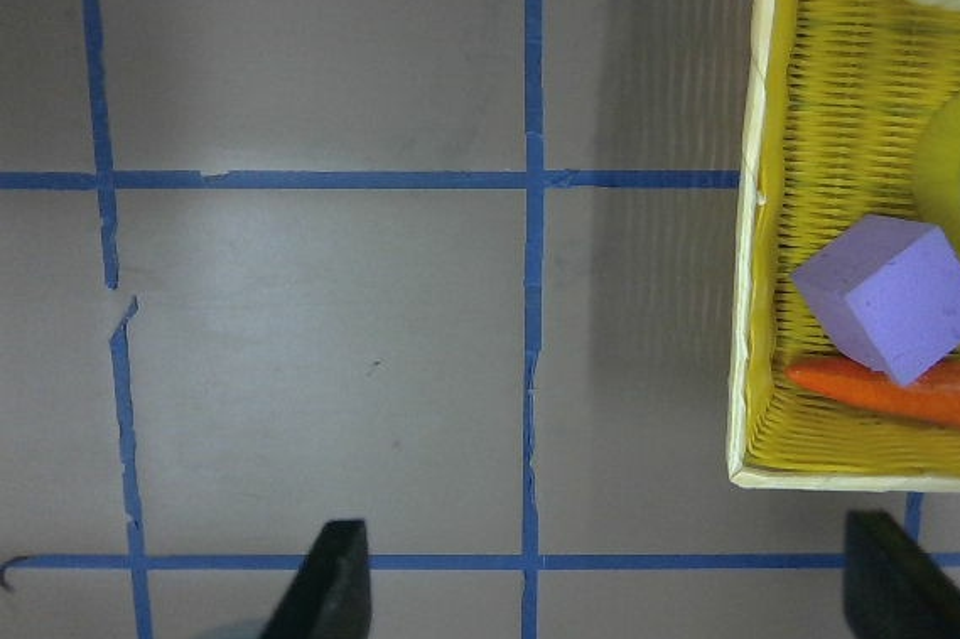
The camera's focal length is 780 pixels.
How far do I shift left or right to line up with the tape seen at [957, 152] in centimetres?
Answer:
Right: 19.6 centimetres
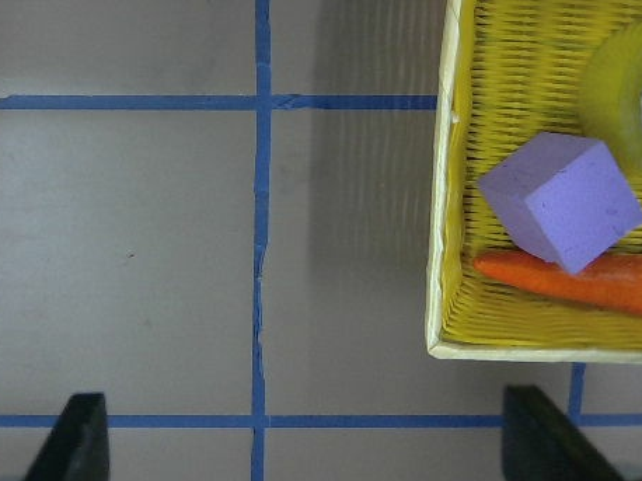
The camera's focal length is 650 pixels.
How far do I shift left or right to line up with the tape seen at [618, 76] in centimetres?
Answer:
Right: 20.9 centimetres
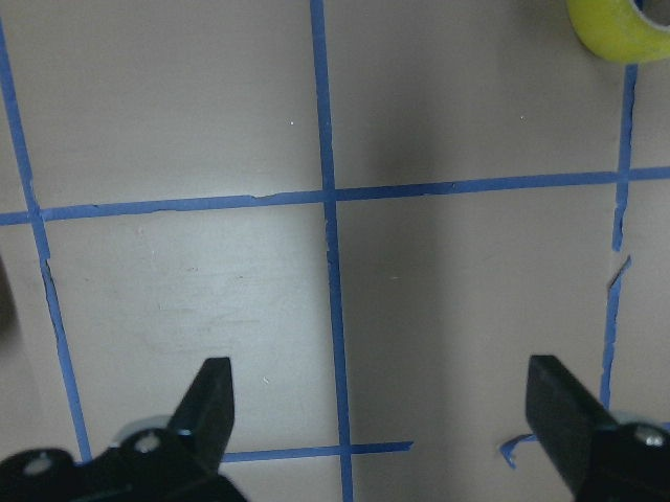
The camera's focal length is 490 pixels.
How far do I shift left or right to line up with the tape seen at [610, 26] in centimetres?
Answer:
Right: 16.6 centimetres
